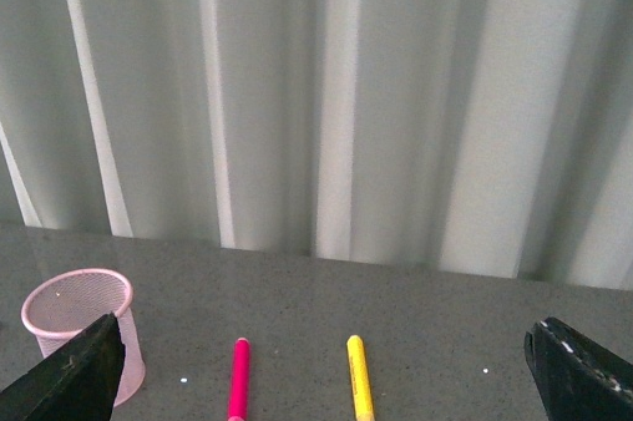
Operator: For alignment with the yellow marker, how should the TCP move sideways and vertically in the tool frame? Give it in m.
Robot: 0.06m to the right; 0.29m down.
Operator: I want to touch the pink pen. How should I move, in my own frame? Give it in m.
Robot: 0.04m to the left; 0.29m down; 0.22m forward.
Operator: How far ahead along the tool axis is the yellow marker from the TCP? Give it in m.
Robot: 0.21m.
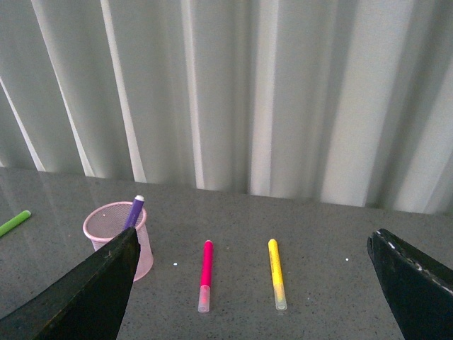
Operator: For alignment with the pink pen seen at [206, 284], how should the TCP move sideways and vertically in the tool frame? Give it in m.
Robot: 0.04m to the left; 0.29m down.
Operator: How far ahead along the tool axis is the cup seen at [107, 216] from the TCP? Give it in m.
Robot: 0.27m.
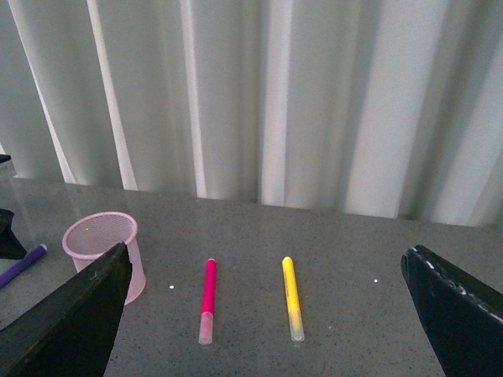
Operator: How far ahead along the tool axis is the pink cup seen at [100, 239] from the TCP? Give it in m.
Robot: 0.27m.
